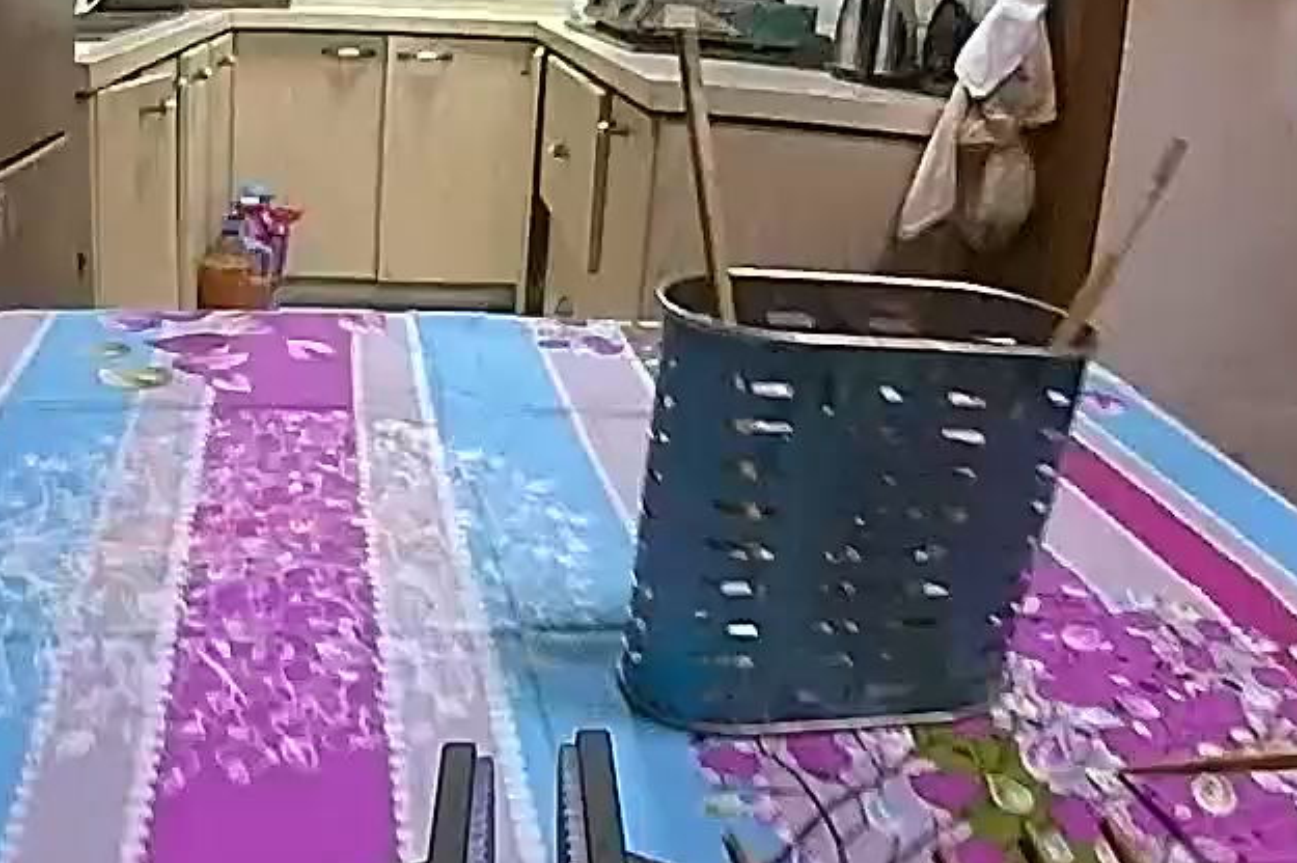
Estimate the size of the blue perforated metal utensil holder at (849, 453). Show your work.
Physical size ≈ 16.1 cm
Edges: (830, 725), (878, 278)
Size in pixels = √((878 - 830)² + (725 - 278)²) = 450 px
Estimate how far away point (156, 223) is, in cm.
226.9
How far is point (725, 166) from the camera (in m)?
1.844
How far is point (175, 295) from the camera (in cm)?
252.6
